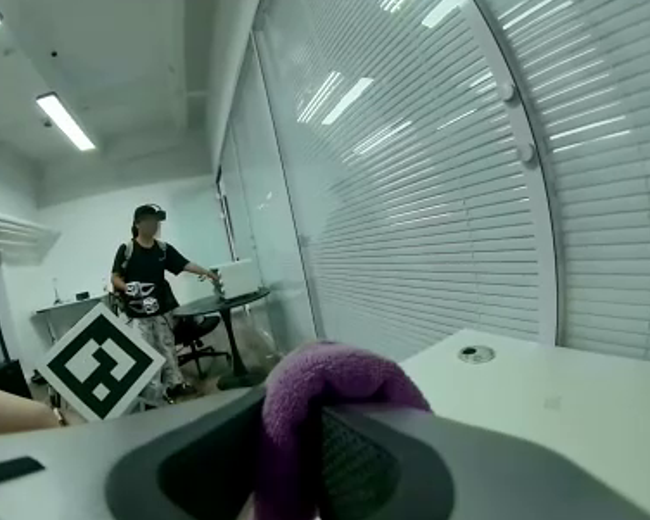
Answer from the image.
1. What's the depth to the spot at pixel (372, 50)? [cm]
Roughly 61 cm from the viewpoint.
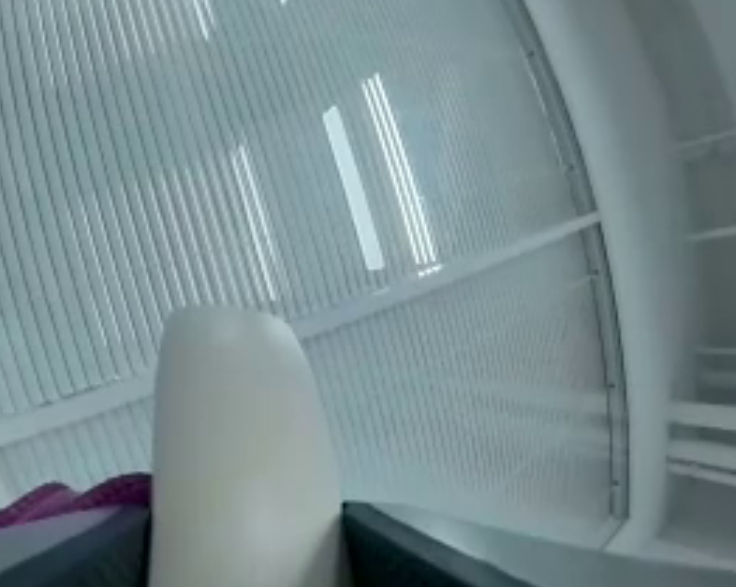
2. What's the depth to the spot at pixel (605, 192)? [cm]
Roughly 137 cm from the viewpoint.
